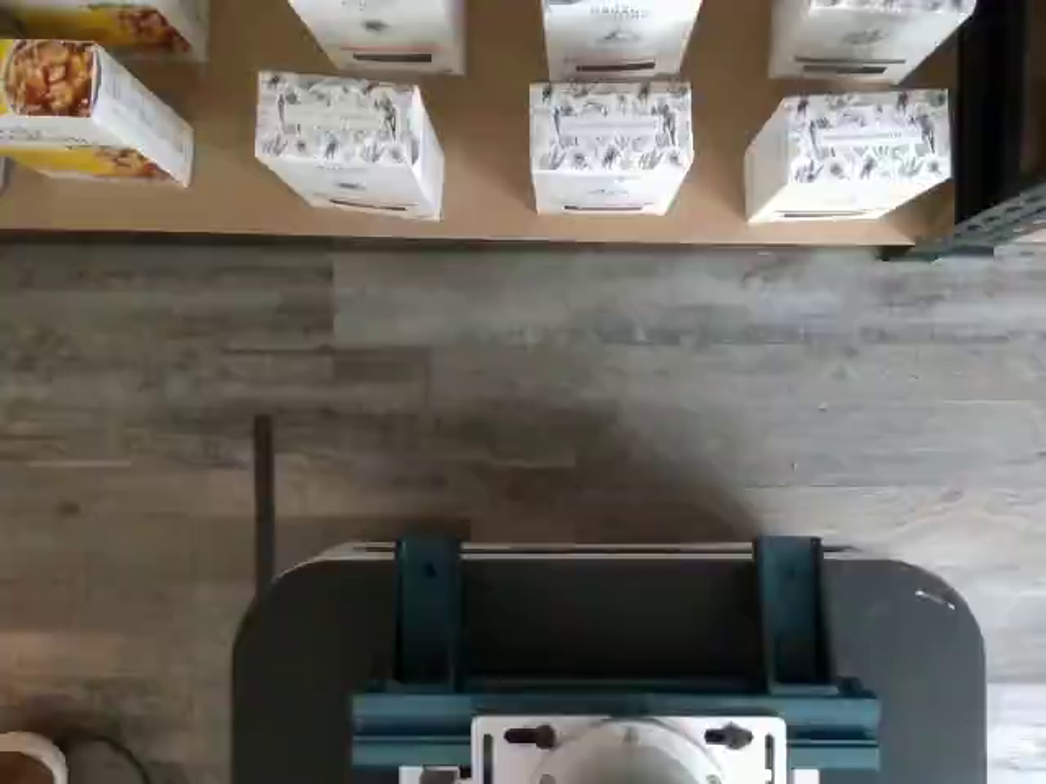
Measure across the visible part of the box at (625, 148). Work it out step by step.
True size ≈ 12.2 cm
Edge pixels: (531, 148), (692, 148)
Size in the image = 692 - 531 = 161 px
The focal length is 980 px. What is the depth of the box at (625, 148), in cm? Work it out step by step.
Distance = focal length * true size / size in the image = 980 * 12.2 / 161 = 74.3 cm
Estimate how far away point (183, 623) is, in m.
1.02
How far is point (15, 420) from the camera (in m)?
1.02
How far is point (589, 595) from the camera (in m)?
0.67
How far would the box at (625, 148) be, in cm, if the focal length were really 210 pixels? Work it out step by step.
Distance = focal length * true size / size in the image = 210 * 12.2 / 161 = 15.9 cm
